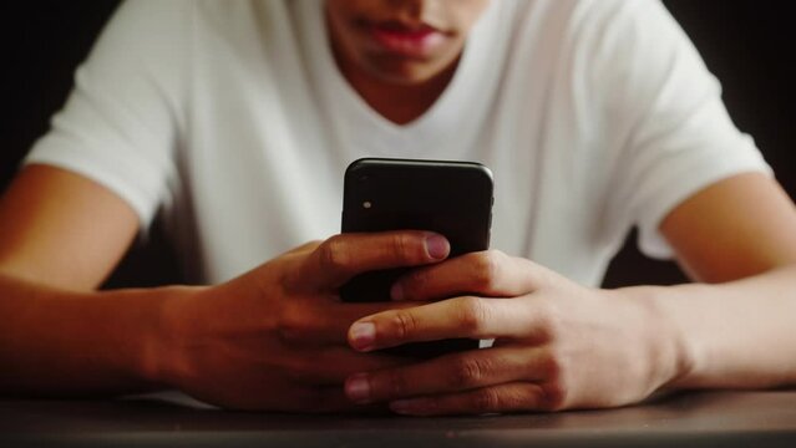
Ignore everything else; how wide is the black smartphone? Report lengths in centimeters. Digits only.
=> 7.1
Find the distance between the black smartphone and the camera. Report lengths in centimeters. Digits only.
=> 83.0
